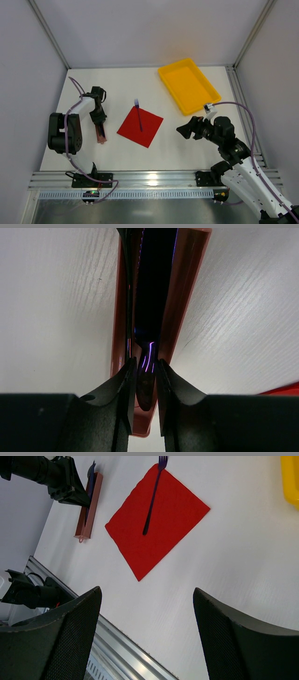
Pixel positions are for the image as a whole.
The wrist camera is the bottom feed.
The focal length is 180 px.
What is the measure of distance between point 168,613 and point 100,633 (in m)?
0.190

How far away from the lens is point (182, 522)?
352 mm

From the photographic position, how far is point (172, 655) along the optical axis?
318 millimetres

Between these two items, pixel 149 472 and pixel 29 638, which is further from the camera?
pixel 149 472

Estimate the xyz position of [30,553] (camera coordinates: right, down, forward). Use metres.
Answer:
(-0.497, -0.059, 0.754)

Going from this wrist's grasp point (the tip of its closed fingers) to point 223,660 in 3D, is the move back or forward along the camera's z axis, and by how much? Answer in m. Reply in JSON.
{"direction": "back", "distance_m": 0.061}

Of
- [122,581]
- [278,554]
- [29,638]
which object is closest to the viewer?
[29,638]

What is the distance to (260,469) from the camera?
0.284m

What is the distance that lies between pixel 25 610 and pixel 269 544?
0.803m

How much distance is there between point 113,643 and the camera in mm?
399

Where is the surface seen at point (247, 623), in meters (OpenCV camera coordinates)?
(0.042, 0.024, 0.078)

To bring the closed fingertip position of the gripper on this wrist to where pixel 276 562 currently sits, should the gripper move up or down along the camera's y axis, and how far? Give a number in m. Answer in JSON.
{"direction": "up", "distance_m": 0.026}

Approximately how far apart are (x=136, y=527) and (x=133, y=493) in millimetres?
98

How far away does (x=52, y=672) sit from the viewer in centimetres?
7.7

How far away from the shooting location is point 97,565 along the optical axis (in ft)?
1.584

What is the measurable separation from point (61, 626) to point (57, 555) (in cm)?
61.2

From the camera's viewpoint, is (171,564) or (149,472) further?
(149,472)

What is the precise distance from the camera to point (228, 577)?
285mm

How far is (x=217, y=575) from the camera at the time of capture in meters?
0.295

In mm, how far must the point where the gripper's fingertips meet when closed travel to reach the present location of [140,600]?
236

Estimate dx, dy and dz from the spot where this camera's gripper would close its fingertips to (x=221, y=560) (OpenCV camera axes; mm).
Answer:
(119, -30, 146)

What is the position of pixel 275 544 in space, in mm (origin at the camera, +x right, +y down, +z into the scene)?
(176, -33, 256)

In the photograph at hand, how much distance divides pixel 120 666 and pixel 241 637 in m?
0.368

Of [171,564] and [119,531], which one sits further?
[119,531]

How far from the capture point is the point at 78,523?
0.534 m

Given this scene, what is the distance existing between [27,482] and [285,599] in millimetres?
840

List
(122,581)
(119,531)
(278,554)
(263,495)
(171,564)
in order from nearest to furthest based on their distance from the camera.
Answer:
(278,554) < (263,495) < (171,564) < (122,581) < (119,531)
